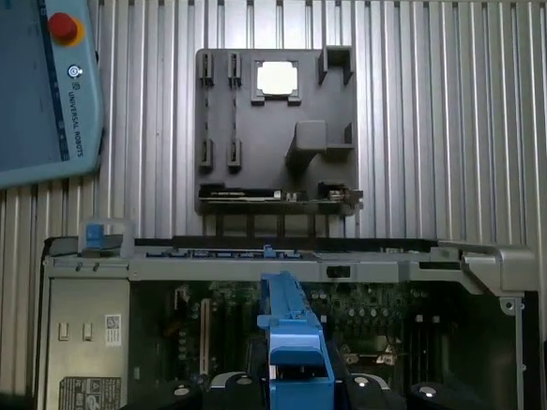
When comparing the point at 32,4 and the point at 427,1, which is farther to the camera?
the point at 427,1

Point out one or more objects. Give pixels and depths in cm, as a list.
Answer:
- shiny silver chip (278, 78): 46.4 cm

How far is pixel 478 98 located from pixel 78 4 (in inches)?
20.54

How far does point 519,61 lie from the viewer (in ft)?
1.654

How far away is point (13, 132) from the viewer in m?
0.440

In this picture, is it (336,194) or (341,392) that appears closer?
(341,392)

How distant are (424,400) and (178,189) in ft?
1.366

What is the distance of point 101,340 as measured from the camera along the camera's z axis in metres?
0.298

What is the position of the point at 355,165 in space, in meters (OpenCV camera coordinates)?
(0.104, -0.050, 0.475)

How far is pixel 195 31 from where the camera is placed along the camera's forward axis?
0.487 m

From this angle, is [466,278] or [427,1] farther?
[427,1]

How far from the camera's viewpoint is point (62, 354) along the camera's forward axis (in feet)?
0.970

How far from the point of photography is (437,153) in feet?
1.598

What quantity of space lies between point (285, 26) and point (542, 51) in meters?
0.351

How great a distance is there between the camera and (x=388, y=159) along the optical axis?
1.589 ft

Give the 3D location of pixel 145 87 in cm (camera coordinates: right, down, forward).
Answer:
(-16.7, -15.4, 48.0)

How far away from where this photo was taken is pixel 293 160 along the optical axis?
0.413 m

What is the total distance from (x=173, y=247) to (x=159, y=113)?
0.176 metres
